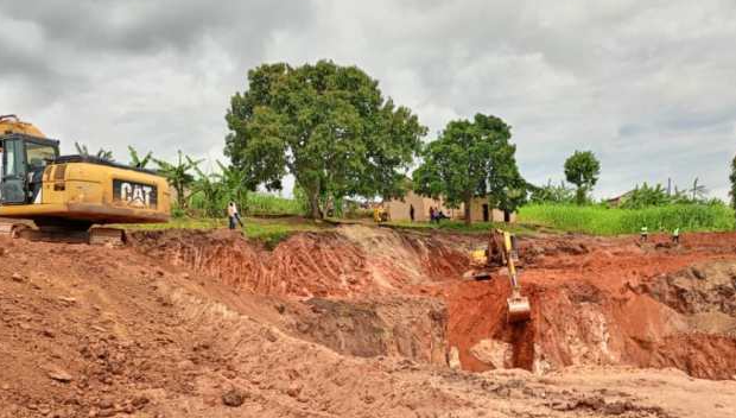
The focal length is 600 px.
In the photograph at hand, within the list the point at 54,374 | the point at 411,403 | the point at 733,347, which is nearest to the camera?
the point at 54,374

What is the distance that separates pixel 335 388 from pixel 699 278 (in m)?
13.9

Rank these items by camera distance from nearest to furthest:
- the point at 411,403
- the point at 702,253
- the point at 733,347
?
the point at 411,403, the point at 733,347, the point at 702,253

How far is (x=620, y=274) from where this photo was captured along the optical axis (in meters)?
18.8

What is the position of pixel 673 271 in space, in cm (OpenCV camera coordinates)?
(942, 192, 1824)

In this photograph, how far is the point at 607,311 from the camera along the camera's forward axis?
1658cm

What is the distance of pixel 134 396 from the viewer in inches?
265

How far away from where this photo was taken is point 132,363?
756 cm

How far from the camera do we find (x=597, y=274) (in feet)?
61.5

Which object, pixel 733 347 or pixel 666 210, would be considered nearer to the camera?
pixel 733 347

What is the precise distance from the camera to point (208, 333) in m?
9.79

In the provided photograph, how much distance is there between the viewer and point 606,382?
12311 millimetres

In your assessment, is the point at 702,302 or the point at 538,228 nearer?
the point at 702,302

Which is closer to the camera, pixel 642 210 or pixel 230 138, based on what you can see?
pixel 230 138

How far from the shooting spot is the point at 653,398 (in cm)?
1010

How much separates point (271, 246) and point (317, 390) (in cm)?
1191

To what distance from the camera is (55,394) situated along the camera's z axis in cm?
630

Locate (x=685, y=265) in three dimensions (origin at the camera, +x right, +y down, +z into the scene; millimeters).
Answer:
(10334, 1835, 19250)

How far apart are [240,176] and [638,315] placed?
734 inches

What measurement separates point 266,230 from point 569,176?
35.2 m

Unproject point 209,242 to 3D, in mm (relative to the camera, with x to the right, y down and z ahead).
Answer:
(-4729, 1008, 18273)

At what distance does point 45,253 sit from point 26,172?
11.1 feet

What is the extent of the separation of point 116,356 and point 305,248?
13.2m
